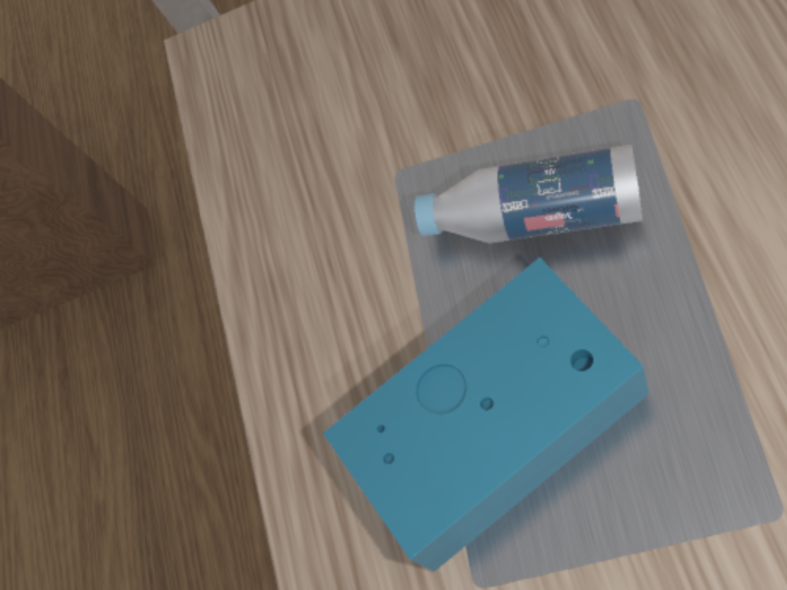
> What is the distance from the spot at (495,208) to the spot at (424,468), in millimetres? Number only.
188
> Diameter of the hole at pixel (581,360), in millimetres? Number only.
15
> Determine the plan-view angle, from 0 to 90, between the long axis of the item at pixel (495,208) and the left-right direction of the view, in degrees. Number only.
1
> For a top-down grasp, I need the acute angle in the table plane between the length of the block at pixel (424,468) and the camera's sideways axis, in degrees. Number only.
35
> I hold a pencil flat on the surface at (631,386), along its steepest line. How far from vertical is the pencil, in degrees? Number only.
1
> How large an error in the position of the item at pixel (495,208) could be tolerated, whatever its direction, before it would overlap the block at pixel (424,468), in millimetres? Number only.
34
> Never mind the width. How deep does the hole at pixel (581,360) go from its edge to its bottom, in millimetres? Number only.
16
